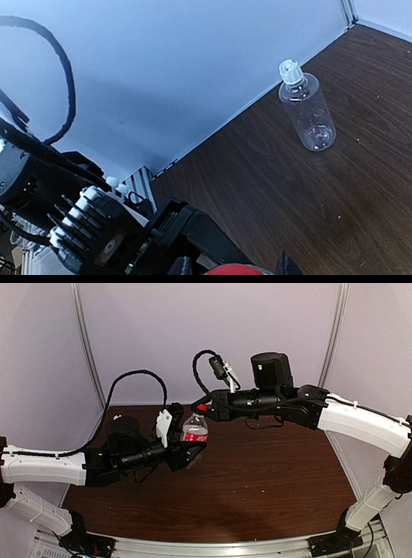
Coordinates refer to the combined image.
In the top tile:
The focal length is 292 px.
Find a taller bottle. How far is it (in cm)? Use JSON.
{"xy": [310, 113], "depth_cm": 45.6}
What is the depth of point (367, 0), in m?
0.663
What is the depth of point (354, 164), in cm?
46.6
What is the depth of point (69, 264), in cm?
8.9
